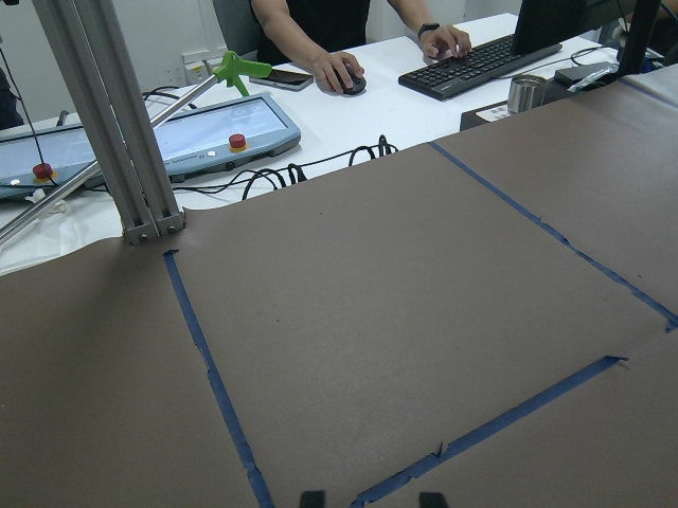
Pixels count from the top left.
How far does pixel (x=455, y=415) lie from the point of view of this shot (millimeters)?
394 mm
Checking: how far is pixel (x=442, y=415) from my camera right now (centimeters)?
39.4 cm
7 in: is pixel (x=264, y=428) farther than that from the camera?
yes
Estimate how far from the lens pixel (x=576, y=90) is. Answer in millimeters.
975 mm
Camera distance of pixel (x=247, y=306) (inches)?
19.5 in
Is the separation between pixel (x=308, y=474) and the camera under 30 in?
yes
